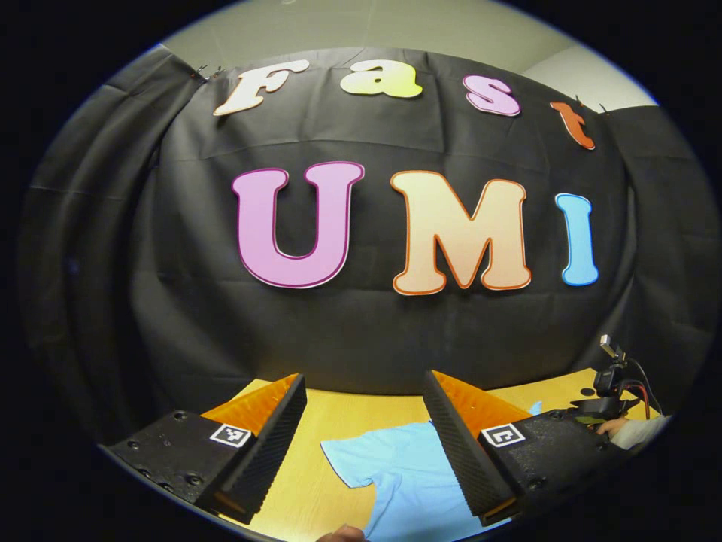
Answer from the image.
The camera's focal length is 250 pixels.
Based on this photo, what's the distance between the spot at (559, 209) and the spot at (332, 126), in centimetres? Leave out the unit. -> 62.0
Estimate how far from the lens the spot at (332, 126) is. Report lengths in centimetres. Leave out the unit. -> 49.1
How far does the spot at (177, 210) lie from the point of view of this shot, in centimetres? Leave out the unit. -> 51.1
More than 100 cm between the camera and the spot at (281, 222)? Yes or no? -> No
